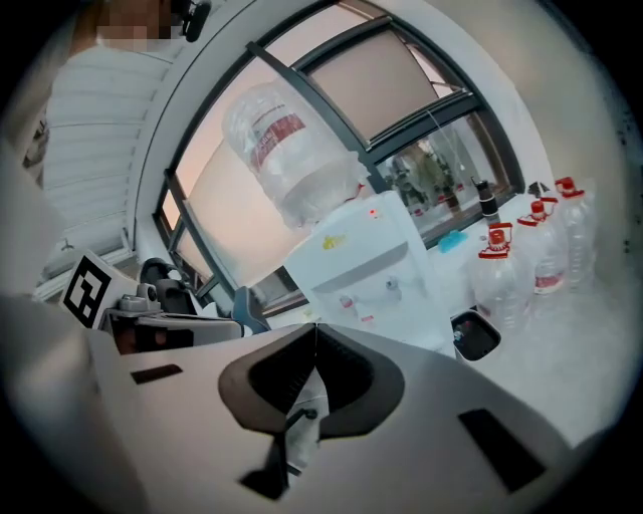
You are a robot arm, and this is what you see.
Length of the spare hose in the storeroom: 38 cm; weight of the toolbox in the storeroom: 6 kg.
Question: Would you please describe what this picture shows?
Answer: A wide-angle view past a gripper's dark jaws shows a white water dispenser topped with a large clear bottle, with more red-capped bottles to the right and windows behind.

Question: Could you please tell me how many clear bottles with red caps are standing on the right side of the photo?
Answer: Three bottles

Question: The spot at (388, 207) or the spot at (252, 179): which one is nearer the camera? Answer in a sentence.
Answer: Of the spot at (388, 207) and the spot at (252, 179), the lower depth value goes to the spot at (388, 207).

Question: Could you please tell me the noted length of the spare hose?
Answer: 38 cm

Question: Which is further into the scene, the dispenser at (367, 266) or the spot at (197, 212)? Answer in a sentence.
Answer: Seen from the camera, of the dispenser at (367, 266) and the spot at (197, 212) the further one is the spot at (197, 212).

